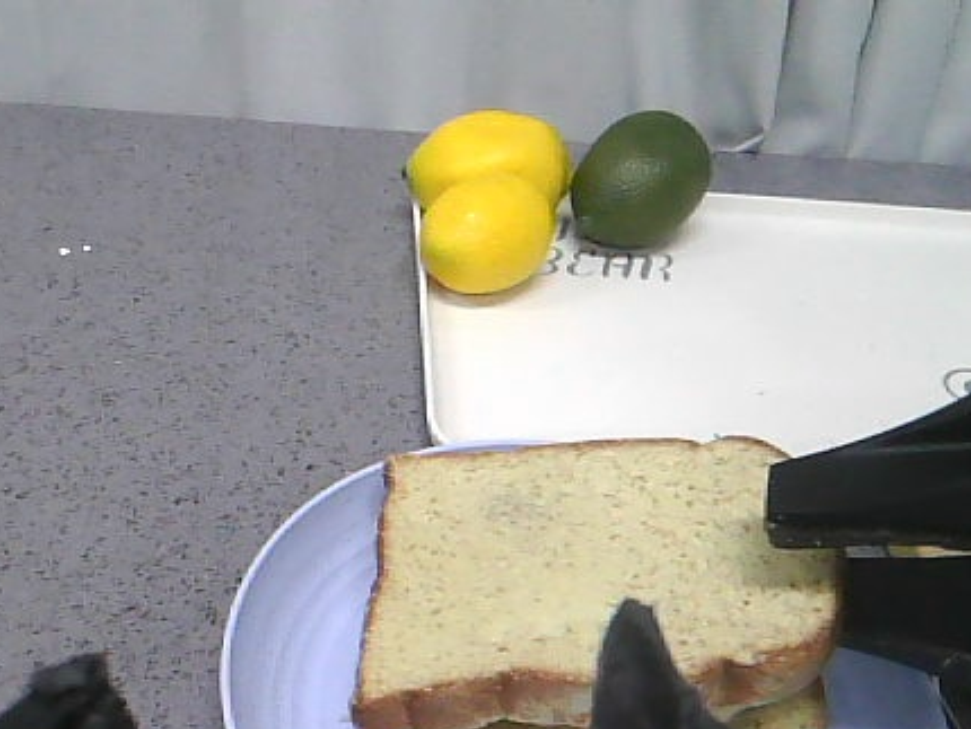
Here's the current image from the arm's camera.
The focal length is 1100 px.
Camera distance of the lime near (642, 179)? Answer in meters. Approximately 0.576 meters
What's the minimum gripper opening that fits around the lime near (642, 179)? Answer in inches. Approximately 3.1 inches
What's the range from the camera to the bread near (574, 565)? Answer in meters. Approximately 0.344 meters
